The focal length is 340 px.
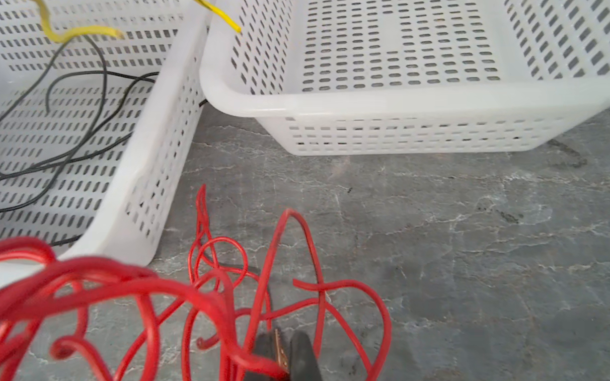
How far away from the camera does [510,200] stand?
0.827 feet

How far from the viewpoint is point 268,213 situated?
10.53 inches

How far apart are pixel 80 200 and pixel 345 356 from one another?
251 millimetres

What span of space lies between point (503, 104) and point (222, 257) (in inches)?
7.82

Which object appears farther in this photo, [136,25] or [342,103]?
[136,25]

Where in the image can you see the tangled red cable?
(125, 288)

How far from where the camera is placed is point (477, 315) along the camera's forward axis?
0.223m

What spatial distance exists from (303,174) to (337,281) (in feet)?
0.273

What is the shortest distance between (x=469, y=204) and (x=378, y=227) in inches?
2.60

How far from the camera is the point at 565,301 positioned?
222mm

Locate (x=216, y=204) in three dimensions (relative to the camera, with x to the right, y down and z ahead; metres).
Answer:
(-0.074, 0.010, 0.276)

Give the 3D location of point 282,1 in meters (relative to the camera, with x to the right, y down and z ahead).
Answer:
(-0.023, -0.176, 0.322)

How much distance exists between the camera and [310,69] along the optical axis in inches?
12.65

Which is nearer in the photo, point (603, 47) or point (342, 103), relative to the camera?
point (342, 103)

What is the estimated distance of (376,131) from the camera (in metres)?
0.219

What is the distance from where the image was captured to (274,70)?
0.939 feet

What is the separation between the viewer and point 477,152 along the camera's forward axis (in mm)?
271

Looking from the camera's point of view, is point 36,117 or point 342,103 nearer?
point 342,103
